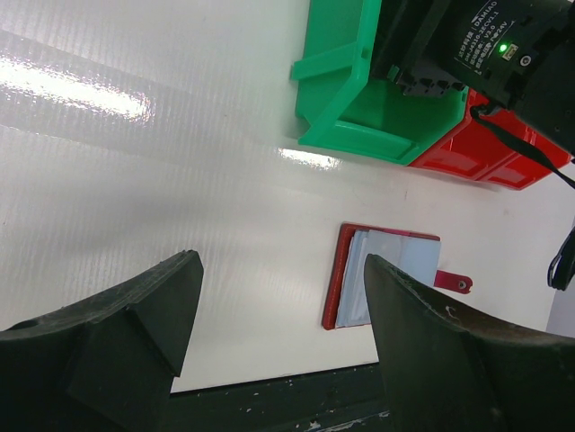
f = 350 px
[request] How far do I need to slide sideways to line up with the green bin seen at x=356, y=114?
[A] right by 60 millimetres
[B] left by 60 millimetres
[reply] A
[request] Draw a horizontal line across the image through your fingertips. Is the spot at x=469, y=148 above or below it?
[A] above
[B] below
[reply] A
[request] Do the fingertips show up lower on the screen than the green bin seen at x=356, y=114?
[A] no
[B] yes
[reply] B
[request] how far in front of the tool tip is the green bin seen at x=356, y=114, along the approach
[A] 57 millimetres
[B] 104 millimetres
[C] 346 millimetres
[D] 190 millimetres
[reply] D
